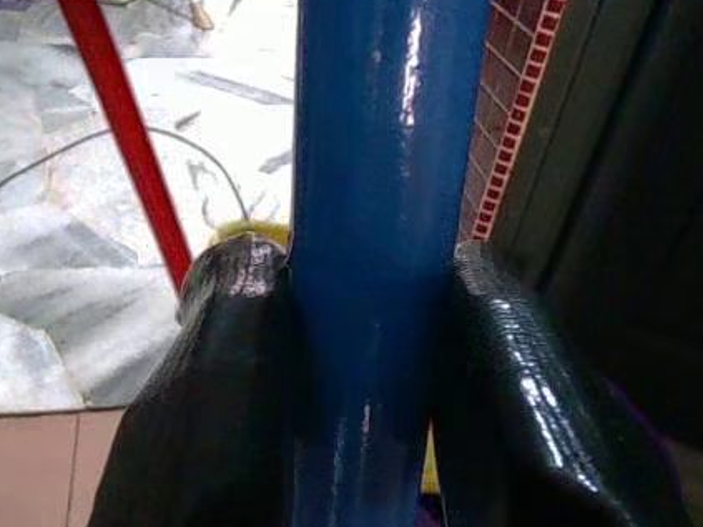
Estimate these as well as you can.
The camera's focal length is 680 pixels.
> Estimate depth: the blue pole @ 381,226.
About 0.075m.
> Camera-wise, point 12,426 or point 416,281, which is closer?
Point 416,281 is nearer.
> Work out how far point 605,298 is from the camera's viewpoint.
Maybe 0.970m.
